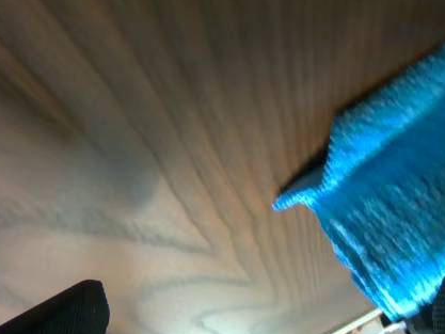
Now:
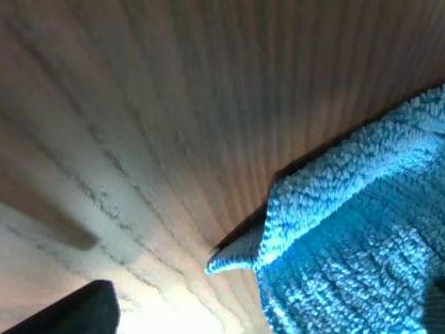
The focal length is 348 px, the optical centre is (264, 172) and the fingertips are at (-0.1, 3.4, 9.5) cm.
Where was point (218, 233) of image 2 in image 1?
[284, 170]
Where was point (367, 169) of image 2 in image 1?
[415, 97]
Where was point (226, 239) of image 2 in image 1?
[290, 179]
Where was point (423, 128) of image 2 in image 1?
out of view
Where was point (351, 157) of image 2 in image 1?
[400, 88]
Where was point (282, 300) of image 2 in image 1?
[341, 219]
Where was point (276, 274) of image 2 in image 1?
[336, 201]
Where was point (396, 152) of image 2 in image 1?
[440, 82]
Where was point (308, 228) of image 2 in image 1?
[366, 153]
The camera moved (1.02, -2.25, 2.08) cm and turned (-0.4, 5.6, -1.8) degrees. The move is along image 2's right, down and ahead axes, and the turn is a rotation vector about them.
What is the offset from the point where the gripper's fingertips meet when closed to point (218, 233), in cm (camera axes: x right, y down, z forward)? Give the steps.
Match in image 1: (284, 170)
Lens distortion: small
Corrected for the turn = (284, 170) rotated by (0.4, -5.6, 1.8) degrees = (250, 168)
Disparity in y = 168 - 233 = -65 px
Pixels from centre = 168 - 172 = -4 px
Depth = (focal length * move down - pixels from centre * move ahead) / disparity = (348 * (-2.25) - (-4) * 2.08) / (-65) = (-783 - (-8.32)) / (-65) = -774.68 / (-65) = 11.9 cm
Right of the camera = (x - centre x) * depth / focal length = (218 - 264) * 11.9 / 348 = -1.6 cm
Down from the camera = (y - centre y) * depth / focal length = (233 - 172) * 11.9 / 348 = 2.1 cm
Offset = (right, down, depth) - fingertips = (-1.6, 2.1, 11.9) - (-0.1, 3.4, 9.5) = (-1.5, -1.3, 2.4) cm
Is that point where the fingertips would close? no
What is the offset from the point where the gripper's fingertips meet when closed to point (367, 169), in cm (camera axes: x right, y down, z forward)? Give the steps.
Match in image 1: (415, 97)
Lens distortion: small
Corrected for the turn = (415, 97) rotated by (0.4, -5.6, 1.8) degrees = (378, 101)
Disparity in y = 101 - 169 = -68 px
Pixels from centre = 101 - 172 = -71 px
Depth = (focal length * move down - pixels from centre * move ahead) / disparity = (348 * (-2.25) - (-71) * 2.08) / (-68) = (-783 - (-147.68)) / (-68) = -635.32 / (-68) = 9.3 cm
Right of the camera = (x - centre x) * depth / focal length = (367 - 264) * 9.3 / 348 = 2.8 cm
Down from the camera = (y - centre y) * depth / focal length = (169 - 172) * 9.3 / 348 = -0.1 cm
Offset = (right, down, depth) - fingertips = (2.8, -0.1, 9.3) - (-0.1, 3.4, 9.5) = (2.9, -3.5, -0.2) cm
Is that point where the fingertips would close? no
